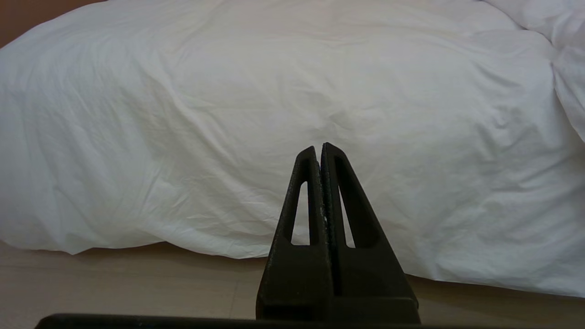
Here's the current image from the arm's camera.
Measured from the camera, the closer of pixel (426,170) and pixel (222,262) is pixel (426,170).
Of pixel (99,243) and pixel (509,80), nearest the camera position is pixel (509,80).
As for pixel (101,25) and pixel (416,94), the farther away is pixel (101,25).
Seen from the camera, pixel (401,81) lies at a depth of 51.7 centimetres.
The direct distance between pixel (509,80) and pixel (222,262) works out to 78.6 centimetres.
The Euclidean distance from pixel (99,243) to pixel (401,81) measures 76.6 centimetres.
